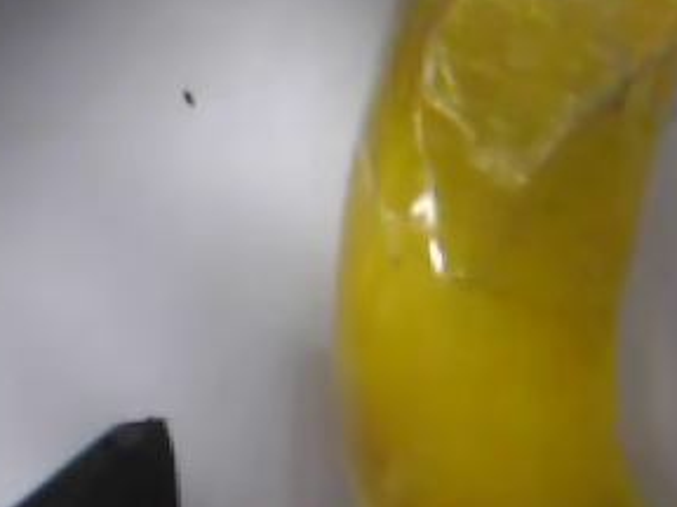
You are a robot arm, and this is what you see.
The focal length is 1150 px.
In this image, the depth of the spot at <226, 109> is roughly 16 cm.
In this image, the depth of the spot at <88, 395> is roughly 16 cm.
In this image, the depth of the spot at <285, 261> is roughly 16 cm.
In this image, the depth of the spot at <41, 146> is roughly 16 cm.
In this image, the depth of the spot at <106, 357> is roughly 16 cm.
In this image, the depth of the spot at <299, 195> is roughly 16 cm.
